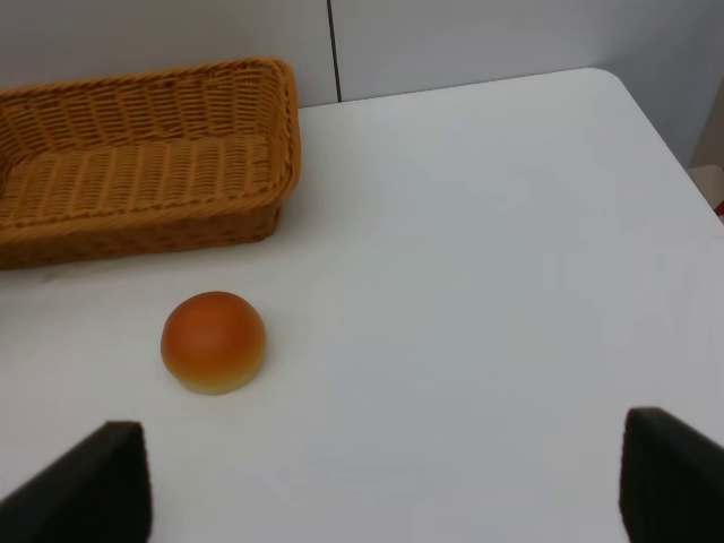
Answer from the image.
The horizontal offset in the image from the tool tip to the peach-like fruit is 3.7 inches to the left.
